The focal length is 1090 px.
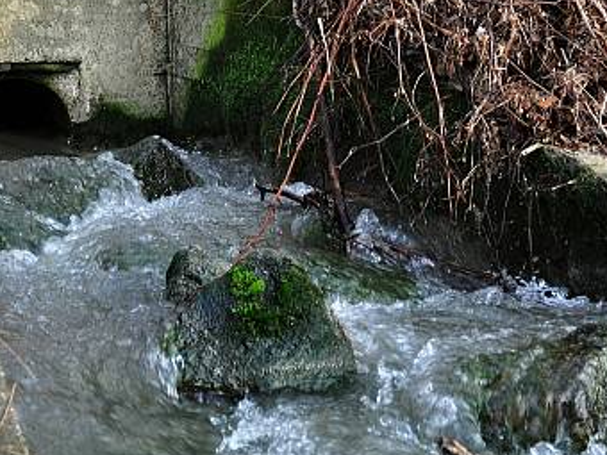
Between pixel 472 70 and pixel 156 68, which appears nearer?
pixel 472 70

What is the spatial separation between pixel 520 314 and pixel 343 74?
1330 millimetres

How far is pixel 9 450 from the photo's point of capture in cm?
202

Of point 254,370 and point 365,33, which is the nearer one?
point 254,370

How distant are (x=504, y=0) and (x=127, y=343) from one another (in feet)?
6.28

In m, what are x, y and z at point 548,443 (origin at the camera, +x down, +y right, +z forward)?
(0.64, 0.72, 3.33)

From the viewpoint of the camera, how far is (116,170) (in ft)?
19.6

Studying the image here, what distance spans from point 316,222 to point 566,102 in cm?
125

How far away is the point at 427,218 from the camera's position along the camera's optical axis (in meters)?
4.72

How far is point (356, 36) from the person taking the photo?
4369mm

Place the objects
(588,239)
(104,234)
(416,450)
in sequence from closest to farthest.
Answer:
(416,450) → (588,239) → (104,234)

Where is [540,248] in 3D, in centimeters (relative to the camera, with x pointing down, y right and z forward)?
(8, 89, 427)

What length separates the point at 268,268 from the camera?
374 cm

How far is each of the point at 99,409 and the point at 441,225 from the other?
6.21 ft

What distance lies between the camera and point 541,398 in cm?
334

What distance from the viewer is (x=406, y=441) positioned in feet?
10.9

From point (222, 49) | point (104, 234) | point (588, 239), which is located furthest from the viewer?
point (222, 49)

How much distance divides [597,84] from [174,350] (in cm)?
195

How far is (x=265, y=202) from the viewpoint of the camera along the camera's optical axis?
18.2 ft

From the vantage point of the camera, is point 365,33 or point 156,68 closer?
point 365,33

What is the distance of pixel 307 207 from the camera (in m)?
5.11

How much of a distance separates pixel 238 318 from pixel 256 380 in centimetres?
21

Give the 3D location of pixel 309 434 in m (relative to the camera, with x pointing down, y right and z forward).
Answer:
(0.62, 0.02, 3.30)
